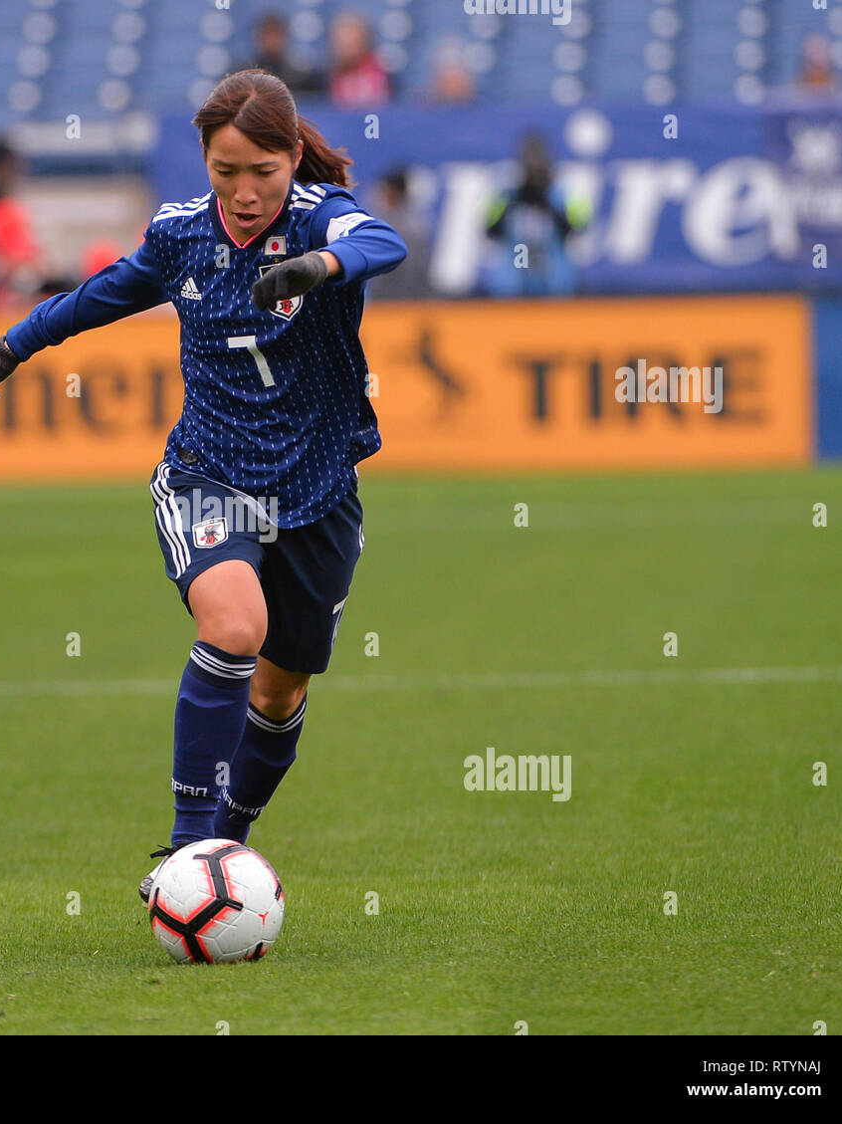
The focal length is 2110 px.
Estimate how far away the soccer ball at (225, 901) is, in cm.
433.6
